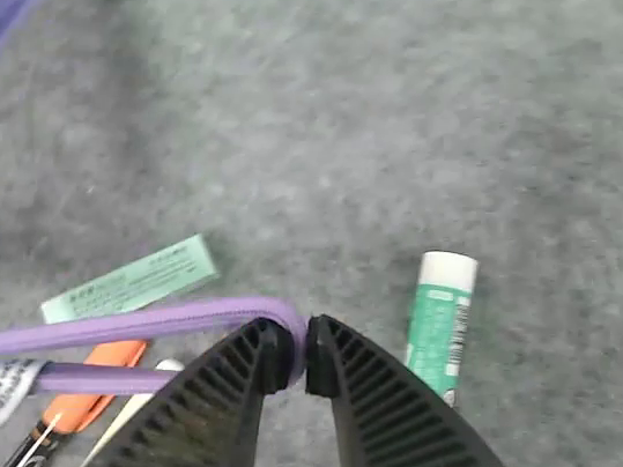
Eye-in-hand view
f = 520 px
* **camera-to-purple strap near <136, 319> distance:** 5 in
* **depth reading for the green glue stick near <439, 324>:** 7 in
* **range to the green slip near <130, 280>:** 7 in
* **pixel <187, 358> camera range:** 8 in
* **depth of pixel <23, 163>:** 8 in
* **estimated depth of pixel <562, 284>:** 8 in
